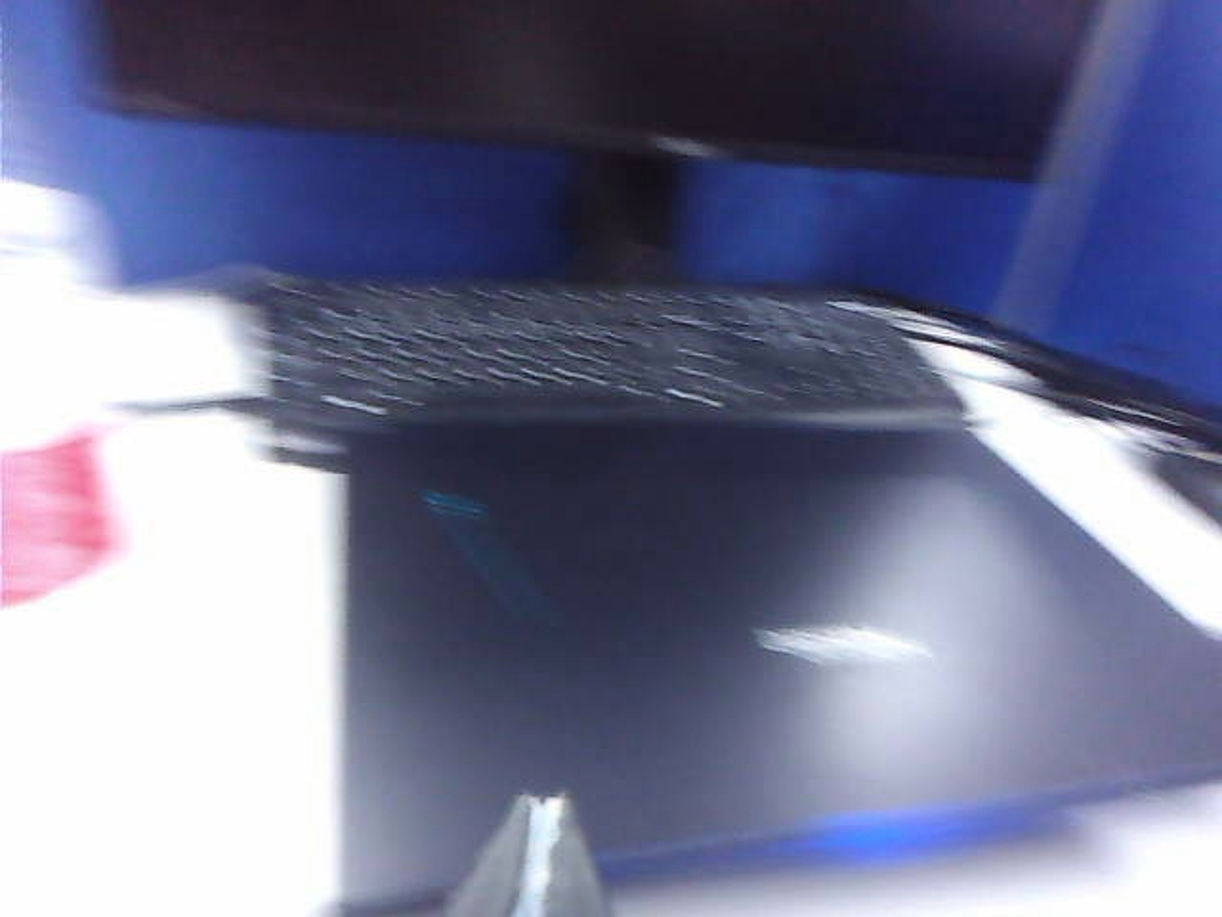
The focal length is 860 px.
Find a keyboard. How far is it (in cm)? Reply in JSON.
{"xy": [358, 354], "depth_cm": 46.3}
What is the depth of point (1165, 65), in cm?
75.1
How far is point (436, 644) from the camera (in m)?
0.287
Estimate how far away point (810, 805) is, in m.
0.253
